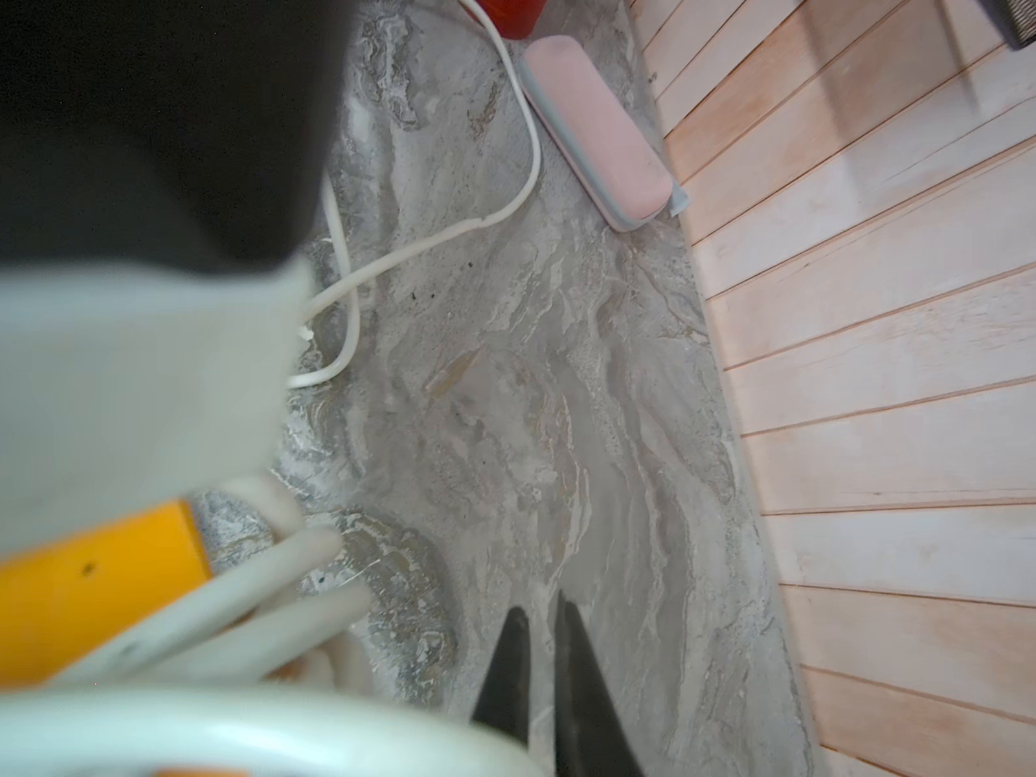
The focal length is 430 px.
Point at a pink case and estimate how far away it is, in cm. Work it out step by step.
Position in the image: (620, 171)
Opposite edges: (562, 150), (623, 109)
Size in pixels = √((623 - 562)² + (150 - 109)²) = 73 px
True size ≈ 7.0 cm
Depth = focal length · true size / size in pixels = 430 · 7.0 / 73 = 41.2 cm
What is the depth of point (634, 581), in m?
0.334
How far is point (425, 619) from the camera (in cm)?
25.7
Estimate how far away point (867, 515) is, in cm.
37.9
